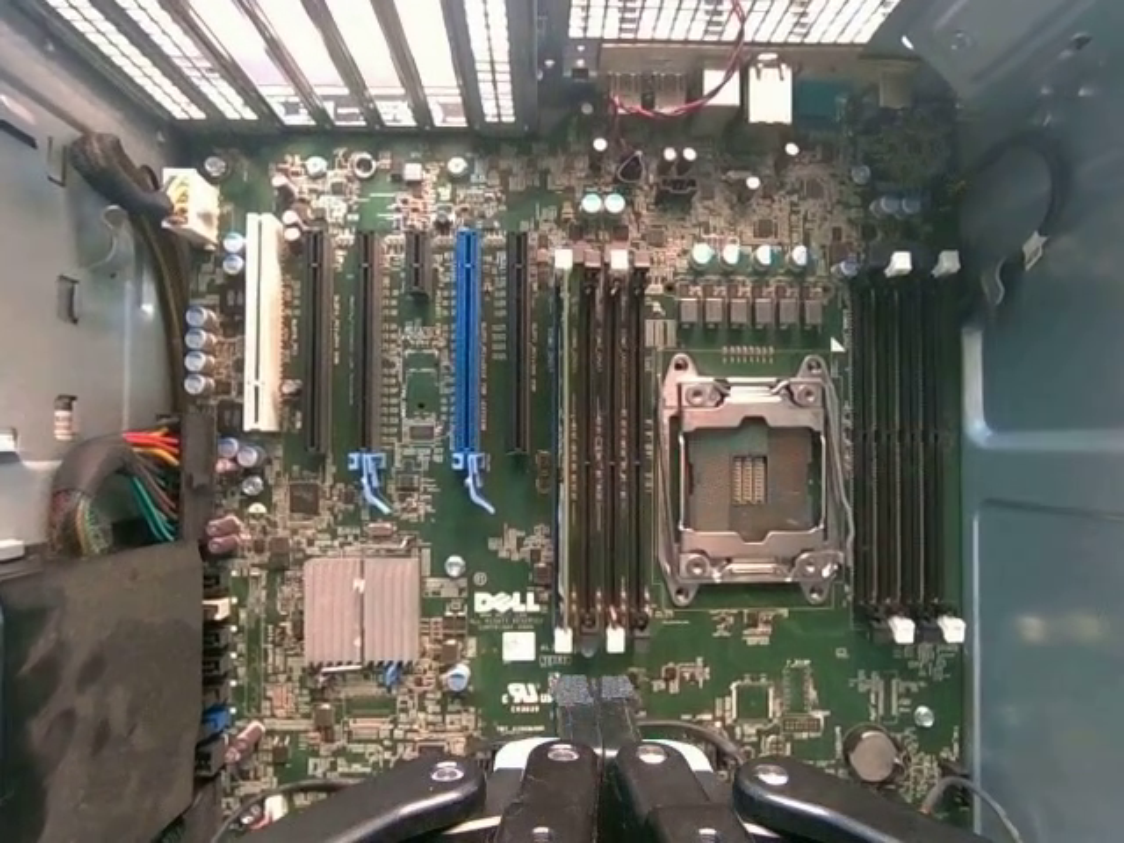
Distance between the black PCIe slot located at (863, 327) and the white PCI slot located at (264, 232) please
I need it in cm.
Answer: Around 24.7 cm.
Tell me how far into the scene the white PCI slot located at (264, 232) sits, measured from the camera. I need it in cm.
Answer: Around 27.1 cm.
